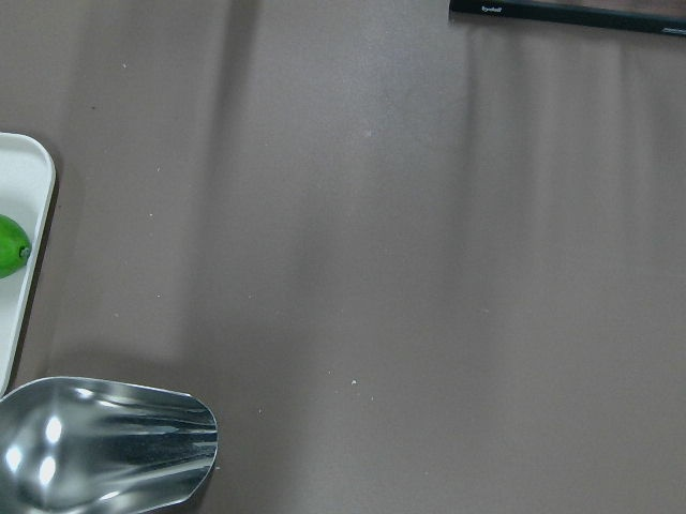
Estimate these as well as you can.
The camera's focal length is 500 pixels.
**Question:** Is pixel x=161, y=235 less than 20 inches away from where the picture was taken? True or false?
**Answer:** true

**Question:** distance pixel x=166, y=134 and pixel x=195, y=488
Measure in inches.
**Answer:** 10.5

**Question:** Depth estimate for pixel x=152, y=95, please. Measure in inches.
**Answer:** 15.8

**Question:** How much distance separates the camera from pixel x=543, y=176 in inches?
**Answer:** 15.0

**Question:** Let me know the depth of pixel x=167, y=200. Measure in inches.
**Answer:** 15.2

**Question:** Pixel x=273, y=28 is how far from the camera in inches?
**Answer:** 16.1

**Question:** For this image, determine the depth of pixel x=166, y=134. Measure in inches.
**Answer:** 15.6

